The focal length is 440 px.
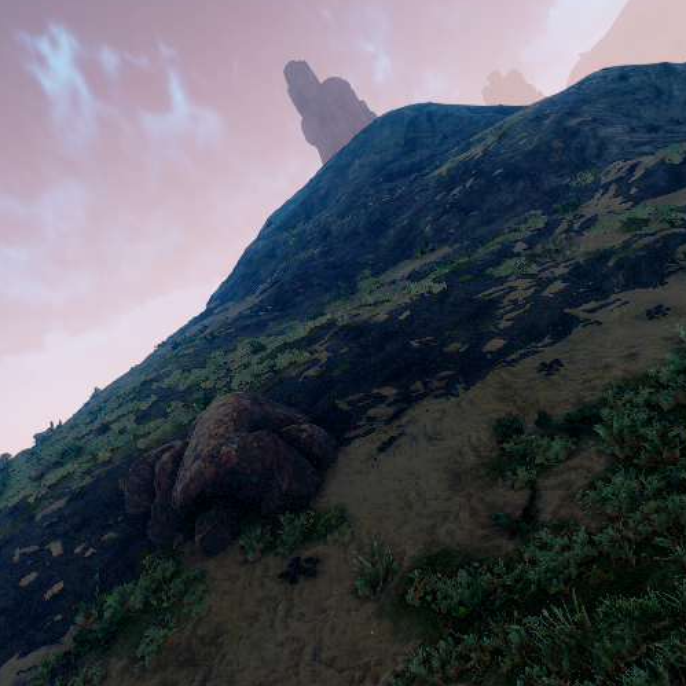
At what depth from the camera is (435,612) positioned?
16.3 ft

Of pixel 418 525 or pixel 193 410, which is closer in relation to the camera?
pixel 418 525

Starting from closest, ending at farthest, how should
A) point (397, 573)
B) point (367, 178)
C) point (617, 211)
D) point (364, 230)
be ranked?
point (397, 573), point (617, 211), point (364, 230), point (367, 178)

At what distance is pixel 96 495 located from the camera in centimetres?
1257

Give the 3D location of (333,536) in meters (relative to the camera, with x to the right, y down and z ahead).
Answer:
(-0.19, 3.44, 7.88)

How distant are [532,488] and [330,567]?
351cm

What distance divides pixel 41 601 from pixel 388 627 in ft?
30.4

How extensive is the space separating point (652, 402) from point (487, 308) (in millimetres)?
7395

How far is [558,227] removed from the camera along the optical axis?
17311 mm

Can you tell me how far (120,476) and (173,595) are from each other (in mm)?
5743

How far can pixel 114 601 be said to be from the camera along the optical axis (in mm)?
8653

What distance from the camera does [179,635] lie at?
24.4ft

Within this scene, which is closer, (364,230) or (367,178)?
(364,230)

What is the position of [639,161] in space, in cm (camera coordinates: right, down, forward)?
(1181, -726, 1792)

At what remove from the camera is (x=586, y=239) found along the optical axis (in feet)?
50.1

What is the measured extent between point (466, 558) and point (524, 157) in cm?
2263

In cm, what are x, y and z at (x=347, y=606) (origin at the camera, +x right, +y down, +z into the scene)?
(4, 357, 602)

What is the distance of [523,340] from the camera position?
1196 centimetres

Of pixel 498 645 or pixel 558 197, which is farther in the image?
pixel 558 197

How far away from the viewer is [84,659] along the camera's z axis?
8045 mm

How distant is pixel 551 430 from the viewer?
302 inches

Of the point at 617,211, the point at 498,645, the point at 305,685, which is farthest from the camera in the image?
the point at 617,211

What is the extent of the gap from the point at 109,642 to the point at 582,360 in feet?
36.2
